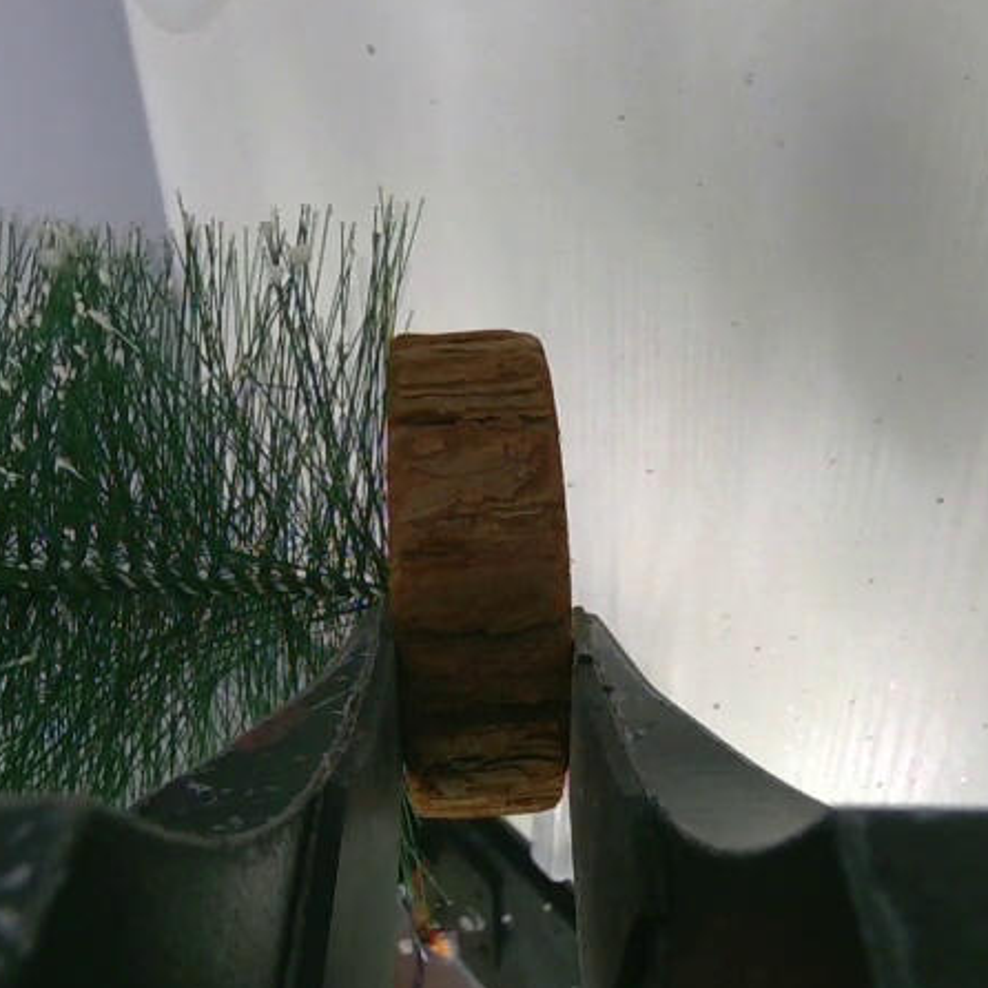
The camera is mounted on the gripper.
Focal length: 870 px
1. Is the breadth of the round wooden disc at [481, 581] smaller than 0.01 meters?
nope
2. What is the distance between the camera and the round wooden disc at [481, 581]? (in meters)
0.124 meters
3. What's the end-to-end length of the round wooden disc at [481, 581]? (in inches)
3.1 inches
